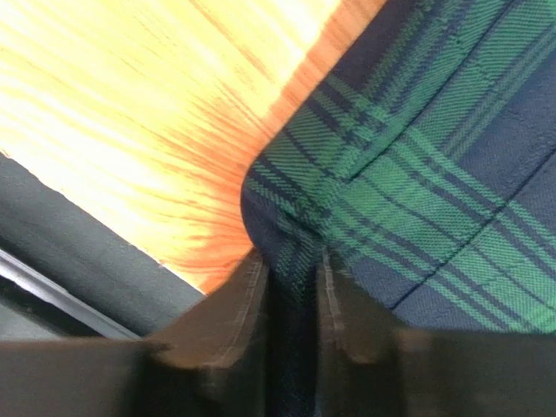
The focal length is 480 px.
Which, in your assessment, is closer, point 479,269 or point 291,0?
point 291,0

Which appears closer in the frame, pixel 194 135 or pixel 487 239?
pixel 194 135

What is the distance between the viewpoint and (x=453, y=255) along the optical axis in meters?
0.156

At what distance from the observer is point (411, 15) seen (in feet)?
0.403

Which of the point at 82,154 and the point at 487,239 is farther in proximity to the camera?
the point at 487,239

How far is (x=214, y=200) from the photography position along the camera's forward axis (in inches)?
5.62

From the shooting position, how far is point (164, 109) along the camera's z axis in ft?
0.422

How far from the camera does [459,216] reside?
0.150m

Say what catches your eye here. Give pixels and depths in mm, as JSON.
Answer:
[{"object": "tartan hem", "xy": [512, 139], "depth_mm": 141}]

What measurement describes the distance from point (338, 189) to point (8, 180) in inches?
3.64

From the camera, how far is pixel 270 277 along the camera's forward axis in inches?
4.96

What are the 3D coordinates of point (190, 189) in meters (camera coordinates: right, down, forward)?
(-0.026, -0.006, 0.140)

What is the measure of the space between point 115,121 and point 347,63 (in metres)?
0.064

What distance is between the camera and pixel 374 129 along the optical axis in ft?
0.440

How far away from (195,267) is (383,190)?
0.064 metres

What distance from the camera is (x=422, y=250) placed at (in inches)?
6.12

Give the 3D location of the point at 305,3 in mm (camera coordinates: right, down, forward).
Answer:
(7, -53, 122)

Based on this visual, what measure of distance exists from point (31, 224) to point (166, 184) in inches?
1.61
